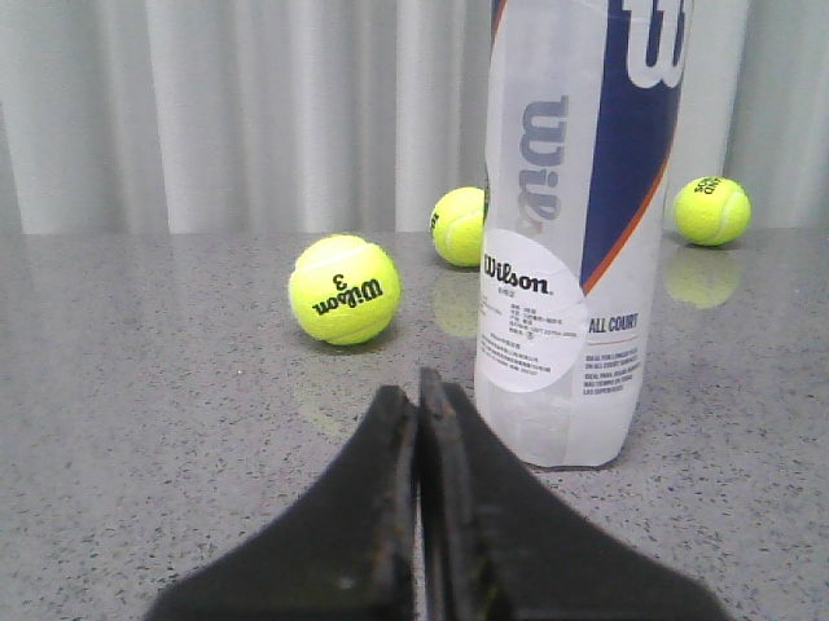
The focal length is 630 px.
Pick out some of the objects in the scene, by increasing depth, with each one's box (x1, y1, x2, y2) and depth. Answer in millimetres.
1. white tennis ball can: [474, 0, 693, 467], 222 mm
2. yellow tennis ball: [289, 234, 402, 345], 364 mm
3. yellow tennis ball: [430, 186, 484, 267], 520 mm
4. yellow tennis ball: [674, 176, 751, 246], 582 mm

